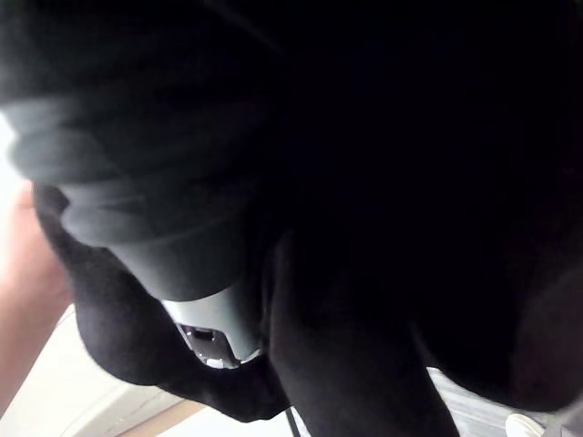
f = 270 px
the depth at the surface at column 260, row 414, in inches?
6.9 in
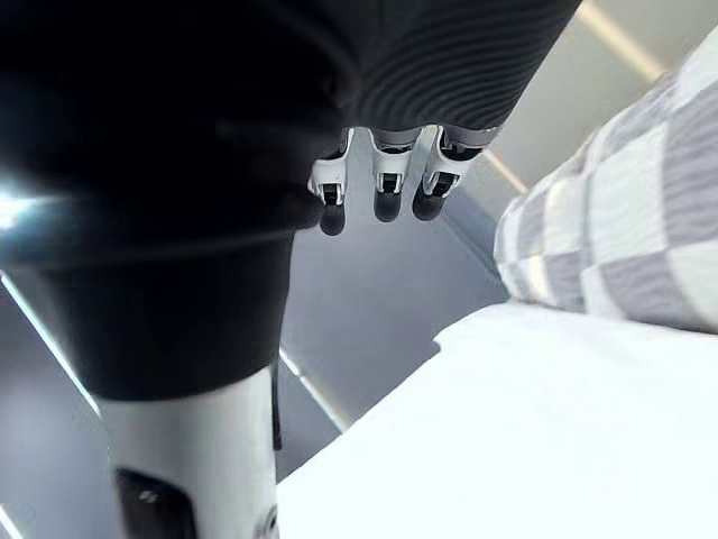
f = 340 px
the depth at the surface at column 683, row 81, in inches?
11.0 in
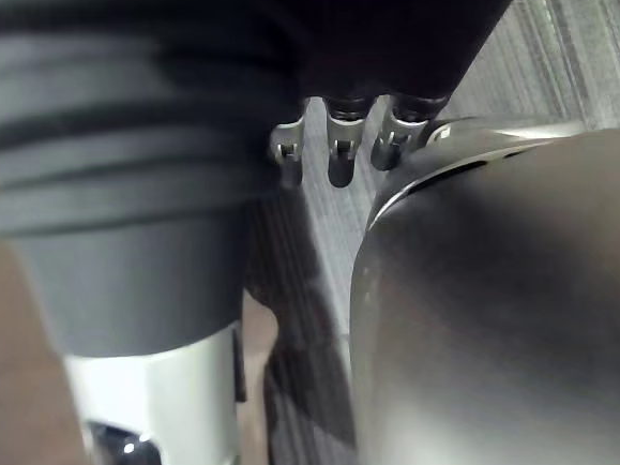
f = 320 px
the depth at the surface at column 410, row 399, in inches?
2.5 in
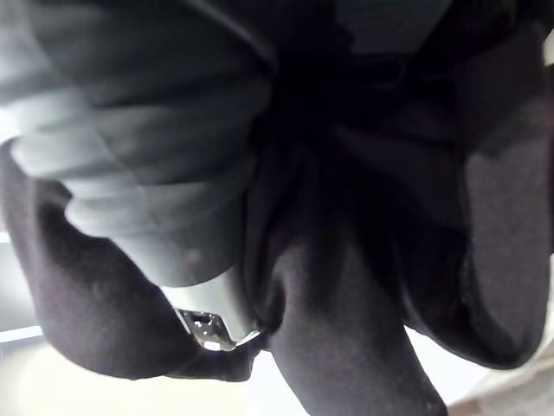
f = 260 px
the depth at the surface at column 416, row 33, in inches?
3.0 in
